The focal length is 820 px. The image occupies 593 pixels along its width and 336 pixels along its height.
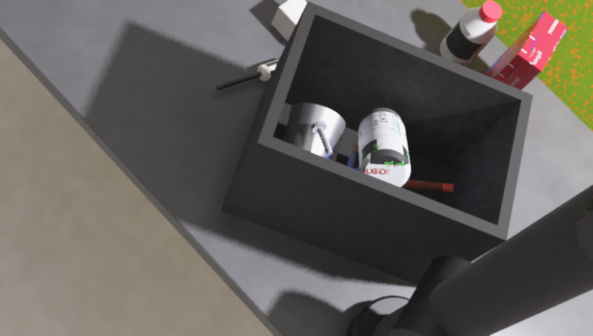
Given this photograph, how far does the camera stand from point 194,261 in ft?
5.902

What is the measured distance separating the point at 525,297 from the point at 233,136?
527 mm

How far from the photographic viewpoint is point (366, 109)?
111.8 cm

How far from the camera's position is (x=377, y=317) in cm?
104.2

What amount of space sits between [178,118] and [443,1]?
485 mm

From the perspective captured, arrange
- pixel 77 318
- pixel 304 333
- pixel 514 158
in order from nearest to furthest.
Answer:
pixel 514 158 < pixel 304 333 < pixel 77 318

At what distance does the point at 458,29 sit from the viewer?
1.215 m

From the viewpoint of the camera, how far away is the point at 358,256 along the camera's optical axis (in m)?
1.083

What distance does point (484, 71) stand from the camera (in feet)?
4.205

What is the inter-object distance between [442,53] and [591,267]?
27.22 inches

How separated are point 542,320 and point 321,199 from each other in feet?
1.315

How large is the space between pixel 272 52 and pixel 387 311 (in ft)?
1.340

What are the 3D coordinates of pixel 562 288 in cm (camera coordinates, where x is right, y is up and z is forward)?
(21.7, -9.8, 66.9)

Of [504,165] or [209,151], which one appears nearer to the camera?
[504,165]

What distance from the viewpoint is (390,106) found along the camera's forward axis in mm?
1093

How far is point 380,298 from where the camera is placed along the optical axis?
3.462 ft

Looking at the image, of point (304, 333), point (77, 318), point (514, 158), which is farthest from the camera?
point (77, 318)

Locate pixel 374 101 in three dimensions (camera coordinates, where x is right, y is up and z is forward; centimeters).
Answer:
(10.4, 8.8, 109.5)

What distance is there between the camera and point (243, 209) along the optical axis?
105.5 cm

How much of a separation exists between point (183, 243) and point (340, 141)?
0.772 metres

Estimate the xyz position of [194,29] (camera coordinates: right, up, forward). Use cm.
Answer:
(-14.6, 19.7, 117.2)

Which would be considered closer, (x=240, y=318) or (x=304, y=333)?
(x=304, y=333)

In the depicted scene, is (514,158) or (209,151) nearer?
(514,158)
